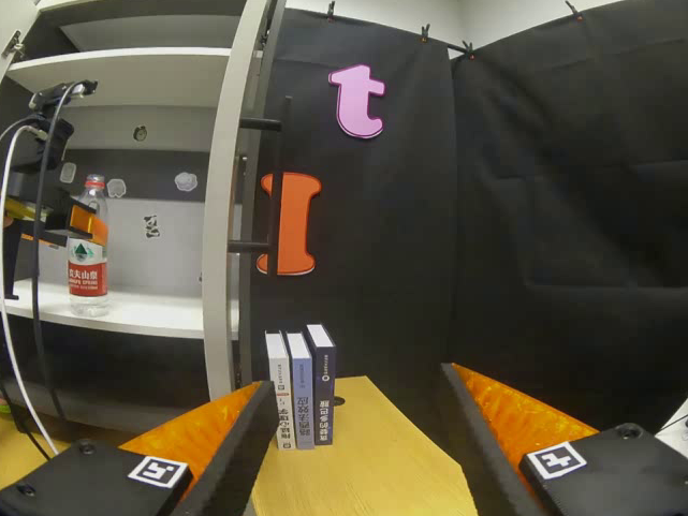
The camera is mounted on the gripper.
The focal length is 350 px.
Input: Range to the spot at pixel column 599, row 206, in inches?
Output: 29.3 inches
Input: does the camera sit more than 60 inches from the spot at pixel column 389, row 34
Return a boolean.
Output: False
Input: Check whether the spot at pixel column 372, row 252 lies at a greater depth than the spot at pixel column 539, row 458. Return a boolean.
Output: True
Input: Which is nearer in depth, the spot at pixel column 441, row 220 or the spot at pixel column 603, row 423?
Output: The spot at pixel column 603, row 423
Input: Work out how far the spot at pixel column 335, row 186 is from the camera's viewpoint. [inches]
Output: 38.6 inches
